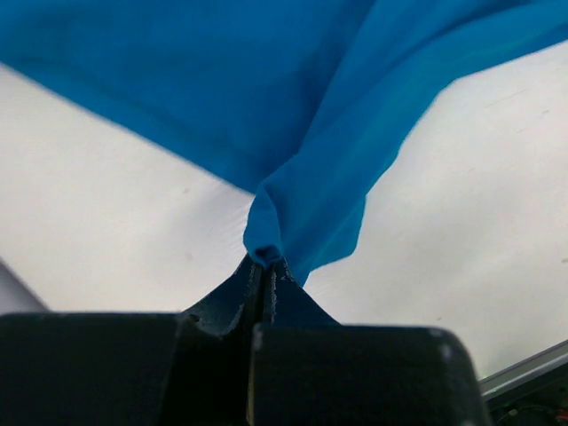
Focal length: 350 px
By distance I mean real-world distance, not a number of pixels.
Determine the distance from pixel (74, 278) to pixel (209, 103). Tell me briefly. About 175 mm, straight-line.
How distant is pixel (248, 62) from pixel (165, 103)? Answer in a sentence. It's about 62 mm.
the depth at pixel (464, 153)? Tell me briefly. About 257 mm.
How far from pixel (464, 153) is pixel (159, 42)? Tell me briefly. approx 227 mm
distance from camera to pixel (165, 103)? Tell me briefly. 233 mm, roughly.
Estimate how far from the lens pixel (209, 103) is. Answer in a sentence. That's 234 mm.
Tell which is farther away: pixel (185, 247) or pixel (159, 42). Tell me briefly. Looks like pixel (185, 247).
Is pixel (248, 62) more than 100 mm from where the picture was taken? Yes
